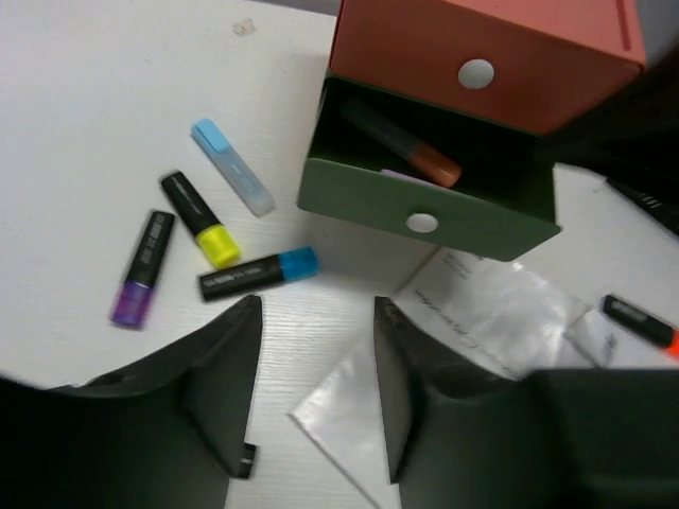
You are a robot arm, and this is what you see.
Given a 5 cm finger opening, is the yellow-capped highlighter at (208,232) narrow enough?
Options: Yes | No
Yes
Should the blue highlighter at (206,133) go down or up in the frame in order to reach the yellow-capped highlighter at (208,232)?
Options: up | down
down
which way should the blue highlighter at (206,133) move sideways to be horizontally centered in the image? one word please.
Options: left | right
right
The yellow-capped highlighter at (208,232) is where the orange highlighter at (441,170) has to end up. Which way does it move, left or right?
Options: right | left
left
